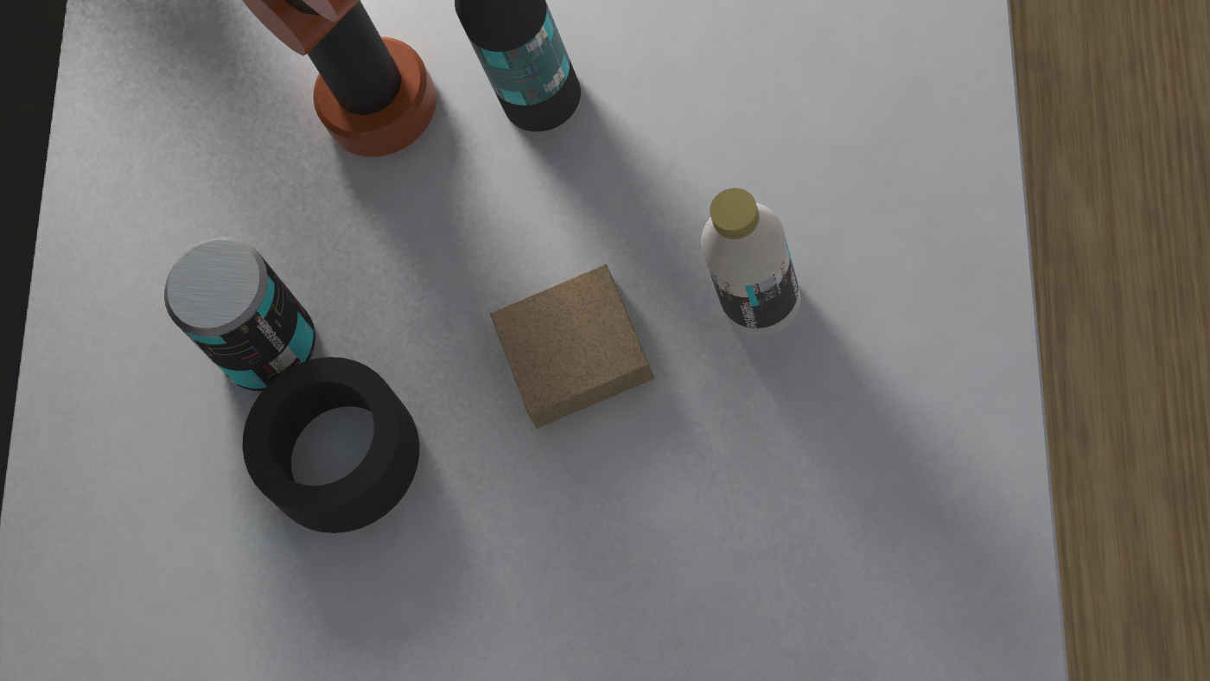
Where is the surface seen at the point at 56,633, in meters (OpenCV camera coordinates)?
(-0.384, 0.205, 1.420)

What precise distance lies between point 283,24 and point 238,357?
9.08 inches

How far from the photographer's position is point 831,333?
1394mm

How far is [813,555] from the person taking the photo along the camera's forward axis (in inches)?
52.54

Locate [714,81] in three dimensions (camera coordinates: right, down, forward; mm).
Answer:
(80, -190, 1490)

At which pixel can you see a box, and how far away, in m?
(571,346), 1.400 m

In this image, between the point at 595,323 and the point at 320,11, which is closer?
the point at 320,11

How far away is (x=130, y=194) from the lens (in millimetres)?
1552

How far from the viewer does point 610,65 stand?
4.963 ft

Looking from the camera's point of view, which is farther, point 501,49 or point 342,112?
point 342,112

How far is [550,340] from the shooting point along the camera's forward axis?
1.405 meters

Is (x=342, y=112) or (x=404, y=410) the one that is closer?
(x=404, y=410)

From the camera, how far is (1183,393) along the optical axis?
7.279 ft

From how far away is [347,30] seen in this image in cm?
140.3

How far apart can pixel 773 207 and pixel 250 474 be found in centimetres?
41.1

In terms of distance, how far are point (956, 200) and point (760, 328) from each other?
167 mm

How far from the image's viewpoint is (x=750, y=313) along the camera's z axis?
1367mm

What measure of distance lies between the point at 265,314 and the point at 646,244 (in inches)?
10.78
